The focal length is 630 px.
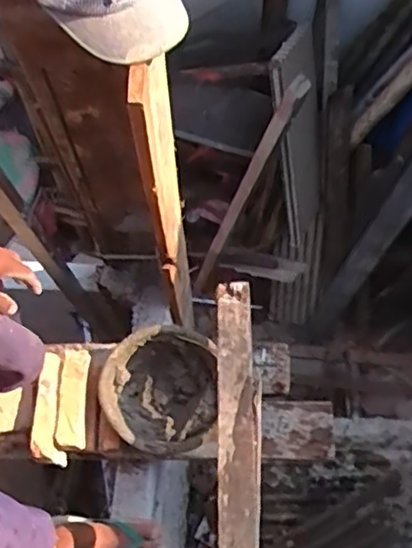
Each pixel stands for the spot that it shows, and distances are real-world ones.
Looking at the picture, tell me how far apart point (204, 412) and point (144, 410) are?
0.129 meters

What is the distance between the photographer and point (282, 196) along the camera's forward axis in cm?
282.4

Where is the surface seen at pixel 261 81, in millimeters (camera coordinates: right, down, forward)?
(192, -659, 2169)

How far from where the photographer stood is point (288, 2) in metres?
2.427

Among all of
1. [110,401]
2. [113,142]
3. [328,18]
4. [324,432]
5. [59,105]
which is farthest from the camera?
[328,18]

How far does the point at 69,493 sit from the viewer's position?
177.0 centimetres

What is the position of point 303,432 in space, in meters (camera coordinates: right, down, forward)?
(0.206, 0.333, 1.324)

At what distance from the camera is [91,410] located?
4.181ft

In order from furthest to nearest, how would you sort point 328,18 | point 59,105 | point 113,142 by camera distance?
point 328,18
point 113,142
point 59,105

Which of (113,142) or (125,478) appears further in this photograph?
(125,478)

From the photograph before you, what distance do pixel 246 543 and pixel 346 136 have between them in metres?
2.000

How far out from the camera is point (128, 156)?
44.27 inches

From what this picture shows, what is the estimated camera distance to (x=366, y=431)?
2572 millimetres

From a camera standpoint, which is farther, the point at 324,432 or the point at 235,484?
the point at 324,432

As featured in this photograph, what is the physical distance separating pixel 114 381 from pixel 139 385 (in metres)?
0.084

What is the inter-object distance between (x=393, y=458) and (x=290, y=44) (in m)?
1.704

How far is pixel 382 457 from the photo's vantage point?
2524mm

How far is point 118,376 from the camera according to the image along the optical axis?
123.2 cm

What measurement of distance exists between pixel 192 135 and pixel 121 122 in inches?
59.50

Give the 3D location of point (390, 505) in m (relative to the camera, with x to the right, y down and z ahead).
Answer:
(0.721, 0.906, 2.460)

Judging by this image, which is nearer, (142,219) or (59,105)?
(59,105)

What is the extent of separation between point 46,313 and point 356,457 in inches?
59.05

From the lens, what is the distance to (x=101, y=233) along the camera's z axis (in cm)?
143.7
